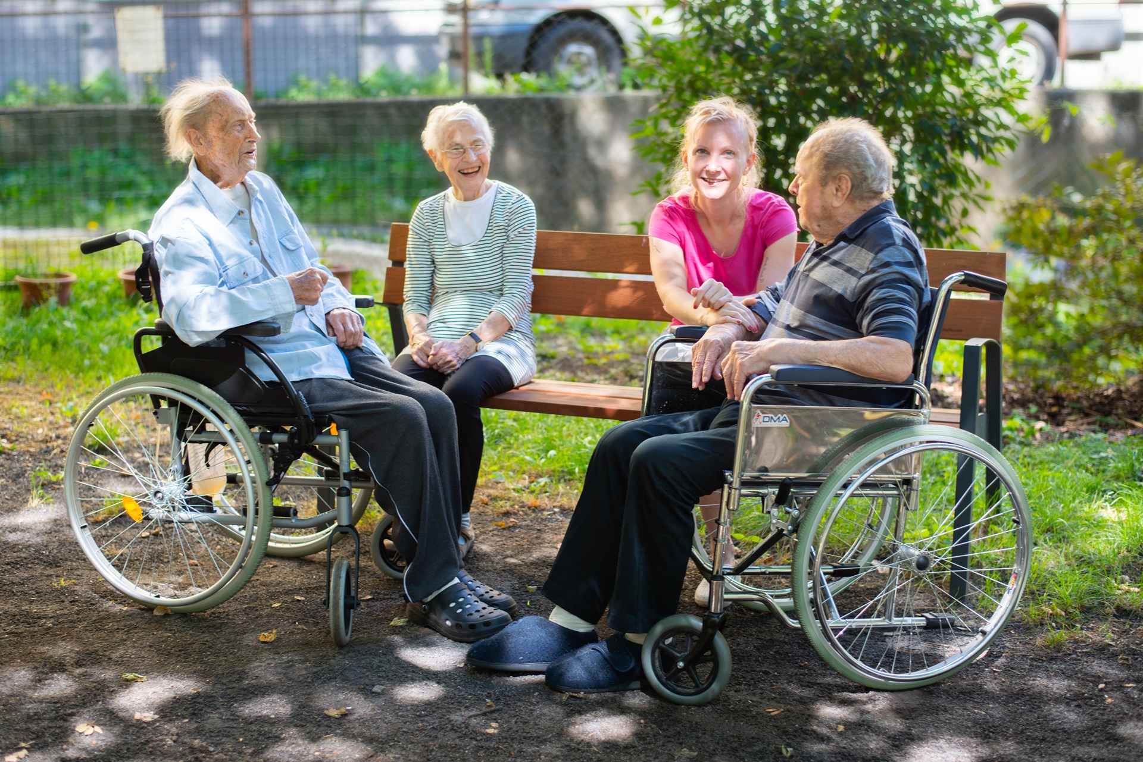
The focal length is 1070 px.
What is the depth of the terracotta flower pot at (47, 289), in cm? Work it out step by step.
Edge pixels: (14, 280), (76, 276)
True span ≈ 37.6 cm
Apparent span = √((76 − 14)² + (280 − 276)²) = 62 px
Depth = focal length × true span ÷ apparent span = 1070 × 37.6 ÷ 62 = 648.9 cm
